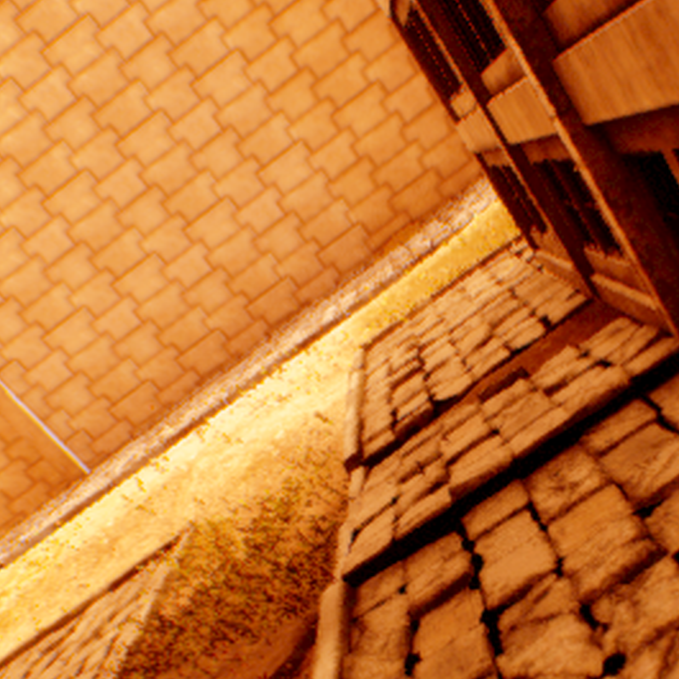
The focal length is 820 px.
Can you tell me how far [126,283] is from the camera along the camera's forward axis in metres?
39.7

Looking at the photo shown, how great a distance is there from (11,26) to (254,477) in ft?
82.0

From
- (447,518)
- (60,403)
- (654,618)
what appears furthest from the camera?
(60,403)

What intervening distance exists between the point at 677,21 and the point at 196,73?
3478 cm

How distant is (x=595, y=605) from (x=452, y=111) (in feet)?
45.7

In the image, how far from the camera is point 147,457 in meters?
30.4

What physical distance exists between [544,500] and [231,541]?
36.4 feet

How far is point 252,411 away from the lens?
1012 inches

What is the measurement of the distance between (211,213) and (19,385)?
1177 cm

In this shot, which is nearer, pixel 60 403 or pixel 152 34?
pixel 152 34

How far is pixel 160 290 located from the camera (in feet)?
130

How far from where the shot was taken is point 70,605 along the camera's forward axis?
23.4 metres

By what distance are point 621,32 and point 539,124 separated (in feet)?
14.3

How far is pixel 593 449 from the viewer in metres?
8.64

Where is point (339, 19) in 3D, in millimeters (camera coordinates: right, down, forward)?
(468, -12428, 37457)

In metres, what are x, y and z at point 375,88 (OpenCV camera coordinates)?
(1.90, -10.05, 37.78)

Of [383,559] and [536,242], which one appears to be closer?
[383,559]

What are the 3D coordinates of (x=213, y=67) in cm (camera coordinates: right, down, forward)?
(-458, -1042, 3803)

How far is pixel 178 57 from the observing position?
1499 inches

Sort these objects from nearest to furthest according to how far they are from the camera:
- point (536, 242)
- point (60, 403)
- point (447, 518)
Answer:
1. point (447, 518)
2. point (536, 242)
3. point (60, 403)

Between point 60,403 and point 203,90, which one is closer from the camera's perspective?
point 203,90

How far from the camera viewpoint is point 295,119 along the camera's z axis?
38.2 m

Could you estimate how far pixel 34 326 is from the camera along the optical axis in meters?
40.2
